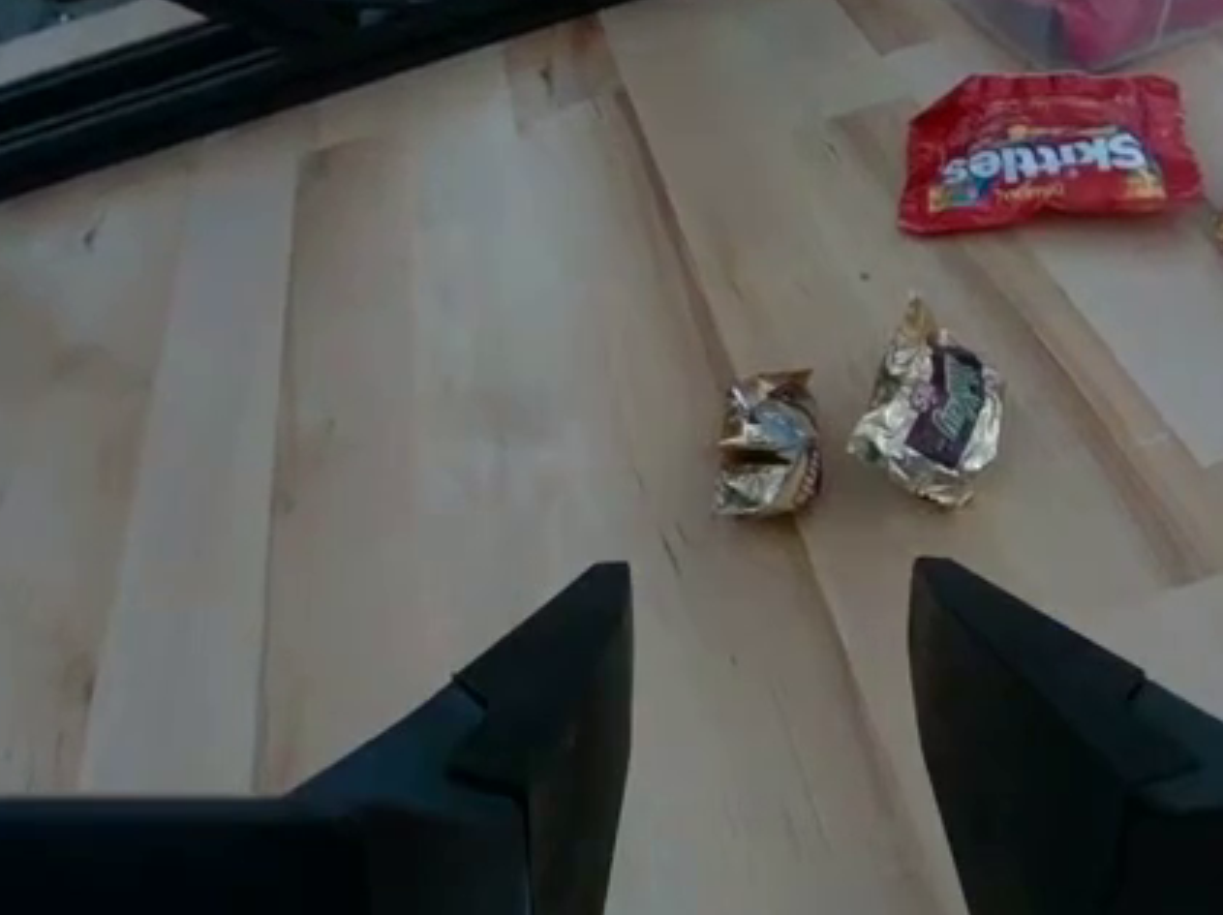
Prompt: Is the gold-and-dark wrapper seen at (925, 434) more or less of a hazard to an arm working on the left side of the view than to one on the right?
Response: less

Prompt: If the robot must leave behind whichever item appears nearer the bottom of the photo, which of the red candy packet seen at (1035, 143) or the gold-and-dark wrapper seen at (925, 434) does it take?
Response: the red candy packet

